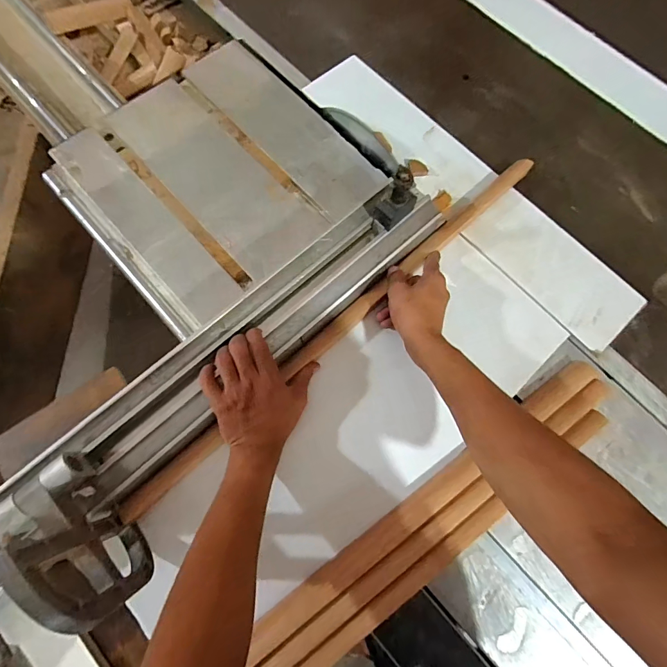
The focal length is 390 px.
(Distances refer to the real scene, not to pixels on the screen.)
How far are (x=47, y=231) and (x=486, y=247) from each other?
119.8cm

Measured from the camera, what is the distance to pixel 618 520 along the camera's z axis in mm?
276

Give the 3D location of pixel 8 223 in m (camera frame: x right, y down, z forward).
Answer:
(-0.852, -0.289, 1.024)

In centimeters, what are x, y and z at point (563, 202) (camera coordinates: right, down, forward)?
(34.5, -19.7, 58.7)

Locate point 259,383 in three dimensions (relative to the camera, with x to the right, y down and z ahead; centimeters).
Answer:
(-7.9, 5.4, 42.0)

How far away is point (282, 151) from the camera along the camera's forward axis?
60.5cm

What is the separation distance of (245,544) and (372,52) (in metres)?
0.757

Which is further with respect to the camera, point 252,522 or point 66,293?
point 66,293

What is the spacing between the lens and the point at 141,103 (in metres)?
0.623

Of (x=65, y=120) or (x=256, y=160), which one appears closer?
(x=256, y=160)

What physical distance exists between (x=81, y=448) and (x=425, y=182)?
0.561 meters

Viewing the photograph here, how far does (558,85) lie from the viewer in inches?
25.87

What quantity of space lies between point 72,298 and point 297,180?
100.0cm

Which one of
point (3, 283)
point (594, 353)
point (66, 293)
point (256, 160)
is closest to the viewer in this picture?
point (594, 353)

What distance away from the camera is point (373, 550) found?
43.6 centimetres

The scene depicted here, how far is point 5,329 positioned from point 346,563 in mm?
1070

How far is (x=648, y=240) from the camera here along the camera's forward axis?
0.582m

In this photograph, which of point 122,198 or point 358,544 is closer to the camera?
point 358,544

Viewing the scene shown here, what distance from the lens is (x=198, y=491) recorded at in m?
0.477

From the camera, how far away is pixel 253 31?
68.0 cm

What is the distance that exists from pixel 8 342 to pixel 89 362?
26.9cm

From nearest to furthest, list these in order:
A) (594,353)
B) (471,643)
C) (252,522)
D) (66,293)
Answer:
(252,522)
(471,643)
(594,353)
(66,293)

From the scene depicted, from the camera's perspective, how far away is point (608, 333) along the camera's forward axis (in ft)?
1.748
